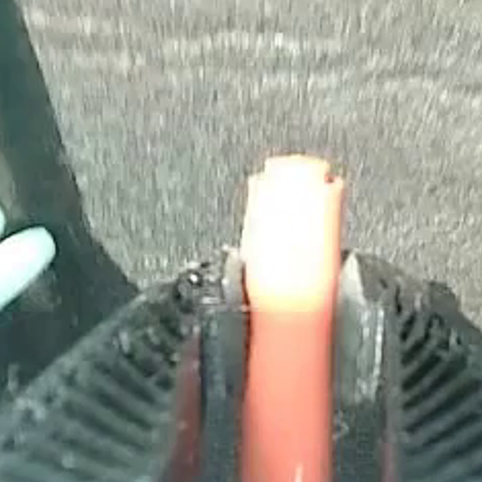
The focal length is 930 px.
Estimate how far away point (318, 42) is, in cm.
22.1
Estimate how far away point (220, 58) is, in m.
0.223
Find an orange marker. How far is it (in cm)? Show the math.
Pixel: (294, 197)
Opposite edges: (244, 396), (330, 400)
Apparent span = sqrt((330 - 244)^2 + (400 - 396)^2) = 86 px
Real span: about 1.2 cm
Depth = focal length * real span / apparent span = 930 * 1.2 / 86 = 13.0 cm
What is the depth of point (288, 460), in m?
0.126
